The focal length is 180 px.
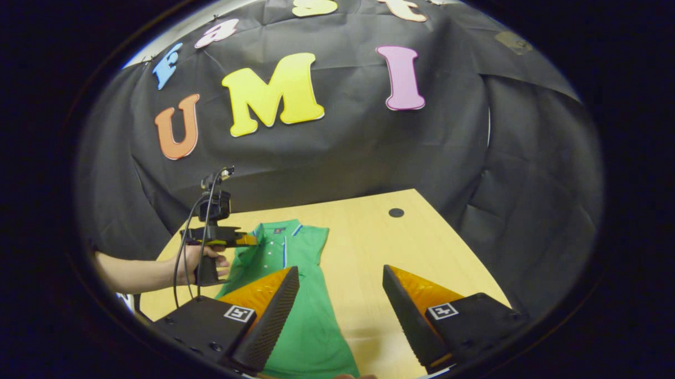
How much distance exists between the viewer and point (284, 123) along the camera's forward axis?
21.58 inches

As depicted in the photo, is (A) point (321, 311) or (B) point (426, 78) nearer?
(A) point (321, 311)

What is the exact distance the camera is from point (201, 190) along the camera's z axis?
2.015 ft

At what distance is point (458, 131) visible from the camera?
1.893 feet

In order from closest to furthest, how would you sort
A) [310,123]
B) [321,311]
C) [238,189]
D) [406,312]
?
[406,312]
[321,311]
[310,123]
[238,189]

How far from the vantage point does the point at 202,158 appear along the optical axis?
557 millimetres

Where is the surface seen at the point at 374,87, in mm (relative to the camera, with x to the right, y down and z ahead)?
(127, -397, 504)

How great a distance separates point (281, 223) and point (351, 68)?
2.168ft

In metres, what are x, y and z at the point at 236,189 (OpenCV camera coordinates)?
(-0.409, 0.000, 0.641)

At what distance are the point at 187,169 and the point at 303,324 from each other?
771 mm

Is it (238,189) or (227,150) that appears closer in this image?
(227,150)

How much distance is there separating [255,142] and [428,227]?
65.6 cm

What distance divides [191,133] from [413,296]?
833mm

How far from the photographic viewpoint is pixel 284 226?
580 millimetres

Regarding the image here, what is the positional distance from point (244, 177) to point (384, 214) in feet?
1.765

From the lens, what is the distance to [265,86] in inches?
18.72

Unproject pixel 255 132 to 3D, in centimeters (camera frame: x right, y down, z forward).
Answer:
(-28.5, -22.9, 55.0)

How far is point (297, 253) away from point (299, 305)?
0.174 m

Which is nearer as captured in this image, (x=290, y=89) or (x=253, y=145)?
(x=290, y=89)

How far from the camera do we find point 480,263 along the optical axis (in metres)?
0.301

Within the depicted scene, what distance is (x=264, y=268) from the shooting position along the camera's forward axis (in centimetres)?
40.2

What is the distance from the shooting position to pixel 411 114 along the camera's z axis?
0.554m

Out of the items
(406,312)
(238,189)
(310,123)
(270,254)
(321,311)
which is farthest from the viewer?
(238,189)
